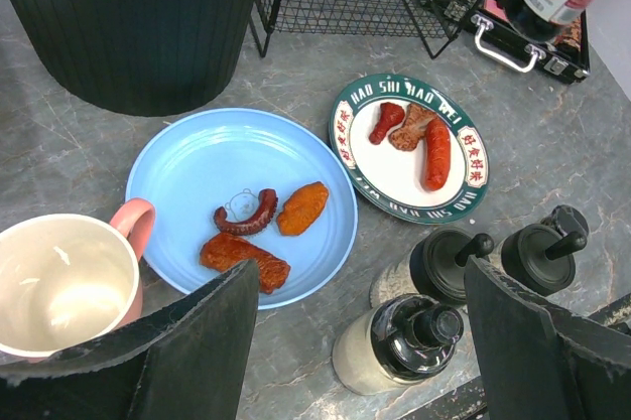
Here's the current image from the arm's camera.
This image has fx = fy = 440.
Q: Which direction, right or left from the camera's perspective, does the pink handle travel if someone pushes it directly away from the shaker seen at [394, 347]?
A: Left.
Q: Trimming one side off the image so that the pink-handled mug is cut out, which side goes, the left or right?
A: Left.
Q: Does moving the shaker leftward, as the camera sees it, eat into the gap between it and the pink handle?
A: Yes.
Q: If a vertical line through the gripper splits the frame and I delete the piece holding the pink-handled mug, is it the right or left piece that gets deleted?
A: Left.
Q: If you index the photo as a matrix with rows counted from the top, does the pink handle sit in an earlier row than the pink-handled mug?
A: Yes.
